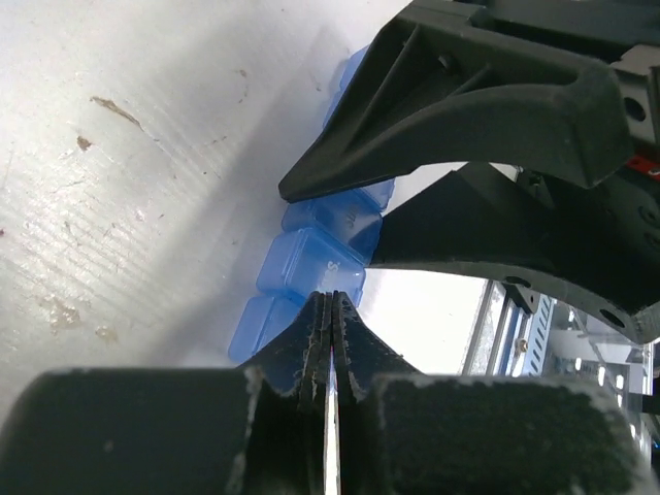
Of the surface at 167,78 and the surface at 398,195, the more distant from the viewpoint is the surface at 398,195.
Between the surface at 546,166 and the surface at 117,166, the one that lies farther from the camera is the surface at 117,166.
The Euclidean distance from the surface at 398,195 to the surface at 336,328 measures 5.8 inches.
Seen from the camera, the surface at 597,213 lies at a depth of 4.6 inches.
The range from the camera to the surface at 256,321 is 5.8 inches.
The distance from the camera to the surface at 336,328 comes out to 4.1 inches.
